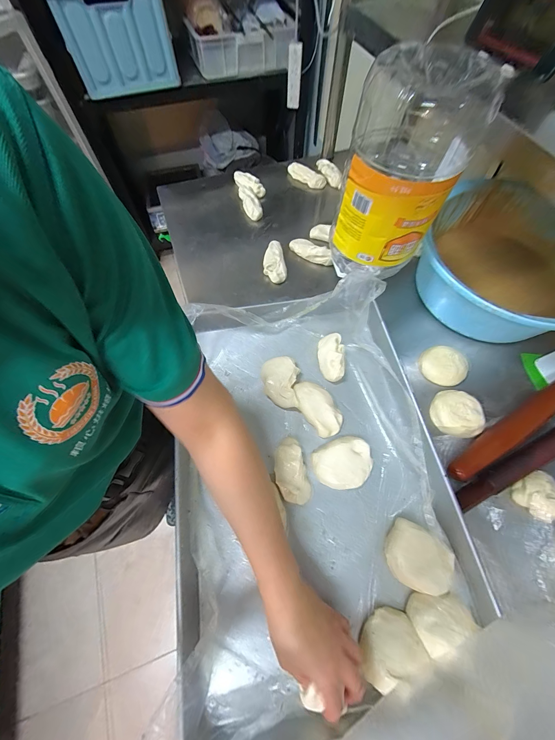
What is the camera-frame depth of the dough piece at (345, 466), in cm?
44.9
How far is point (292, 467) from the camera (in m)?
0.426
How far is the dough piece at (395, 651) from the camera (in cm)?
34.4
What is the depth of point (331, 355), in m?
0.504
